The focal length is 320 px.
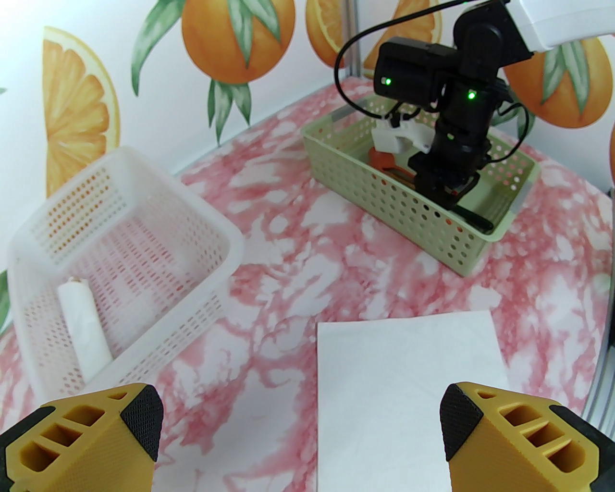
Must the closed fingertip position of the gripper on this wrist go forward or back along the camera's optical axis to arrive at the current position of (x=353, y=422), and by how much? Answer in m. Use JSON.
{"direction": "forward", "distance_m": 0.175}

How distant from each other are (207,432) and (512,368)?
1.058 ft

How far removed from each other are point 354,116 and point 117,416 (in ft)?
1.636

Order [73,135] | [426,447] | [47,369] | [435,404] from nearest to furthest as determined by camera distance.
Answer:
[426,447] → [435,404] → [47,369] → [73,135]

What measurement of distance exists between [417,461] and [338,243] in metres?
0.269

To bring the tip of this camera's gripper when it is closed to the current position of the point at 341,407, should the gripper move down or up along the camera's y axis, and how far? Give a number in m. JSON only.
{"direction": "down", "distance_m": 0.105}

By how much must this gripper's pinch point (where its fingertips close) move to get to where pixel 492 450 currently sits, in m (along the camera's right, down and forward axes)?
(0.054, 0.006, -0.034)

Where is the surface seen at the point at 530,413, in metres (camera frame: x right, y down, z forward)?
(0.063, 0.045, 0.061)

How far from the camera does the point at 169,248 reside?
0.417m

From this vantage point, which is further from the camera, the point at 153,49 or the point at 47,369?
the point at 153,49

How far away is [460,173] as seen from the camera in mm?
313

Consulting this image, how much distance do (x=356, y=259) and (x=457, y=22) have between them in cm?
28.7

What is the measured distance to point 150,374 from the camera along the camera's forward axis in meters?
0.302

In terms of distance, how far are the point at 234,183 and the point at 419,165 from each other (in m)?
0.288

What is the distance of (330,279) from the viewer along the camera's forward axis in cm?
37.1

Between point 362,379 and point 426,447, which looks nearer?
point 426,447

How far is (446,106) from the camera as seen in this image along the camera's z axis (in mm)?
273

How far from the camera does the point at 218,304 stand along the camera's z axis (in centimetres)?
31.8

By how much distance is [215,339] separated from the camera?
1.102 ft

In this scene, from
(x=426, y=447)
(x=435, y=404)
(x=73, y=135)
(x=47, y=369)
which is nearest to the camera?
(x=426, y=447)

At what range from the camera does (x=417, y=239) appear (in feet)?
1.228

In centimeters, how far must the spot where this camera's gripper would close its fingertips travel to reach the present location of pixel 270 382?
22.9

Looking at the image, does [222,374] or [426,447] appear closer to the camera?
[426,447]

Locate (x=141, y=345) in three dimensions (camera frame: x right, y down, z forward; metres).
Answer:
(-0.124, 0.077, 0.225)

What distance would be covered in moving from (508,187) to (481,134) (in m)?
0.197

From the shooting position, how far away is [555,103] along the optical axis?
44.2 cm

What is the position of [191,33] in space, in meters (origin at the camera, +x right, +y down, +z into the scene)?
(-0.181, -0.360, 0.429)
